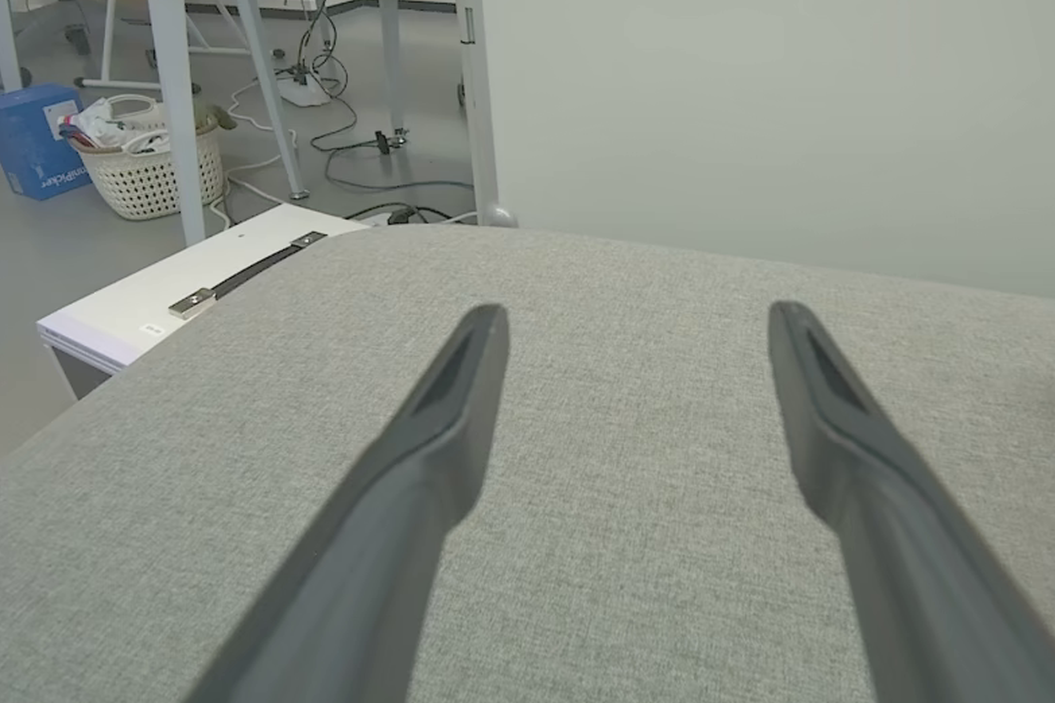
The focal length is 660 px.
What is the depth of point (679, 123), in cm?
63.1
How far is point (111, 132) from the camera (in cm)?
119.6
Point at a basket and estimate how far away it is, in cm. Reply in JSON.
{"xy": [130, 177], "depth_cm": 119.4}
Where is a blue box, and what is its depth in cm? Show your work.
Location: (22, 112)
Endpoints: (25, 89), (54, 194)
Size in the image = sqrt((54 - 25)^2 + (194 - 89)^2) = 109 px
Real size: about 20.8 cm
Depth = focal length * real size / size in the image = 660 * 20.8 / 109 = 125.9 cm
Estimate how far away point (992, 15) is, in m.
0.506
